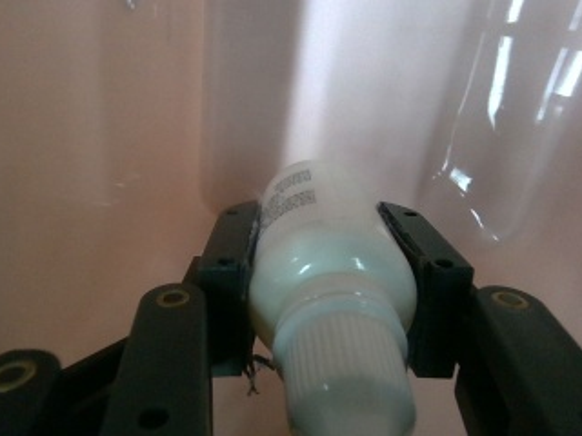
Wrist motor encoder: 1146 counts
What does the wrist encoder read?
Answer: The wrist motor encoder reads 1146 counts.
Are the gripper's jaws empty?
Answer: No, there is a bottle between the jaws.
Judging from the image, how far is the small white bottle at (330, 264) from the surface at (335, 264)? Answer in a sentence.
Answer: I get 0.1 cm.
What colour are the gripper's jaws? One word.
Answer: Black
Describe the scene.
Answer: A white bottle with a ridged cap sits between two black gripper jaws. Behind it is a smooth, shiny, pale pinkish surface with bright reflections, mostly on the right.
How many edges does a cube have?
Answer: A cube has 12 edges.
